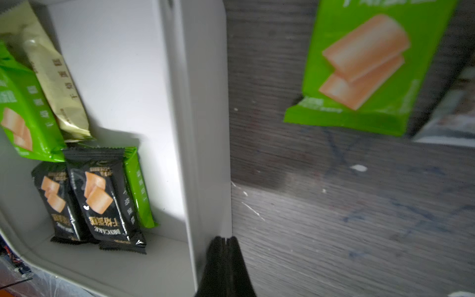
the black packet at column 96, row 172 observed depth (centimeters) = 12.6
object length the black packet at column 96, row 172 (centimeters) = 8.7
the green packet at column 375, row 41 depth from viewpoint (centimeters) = 6.4
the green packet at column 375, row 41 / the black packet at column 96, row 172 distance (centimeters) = 17.8
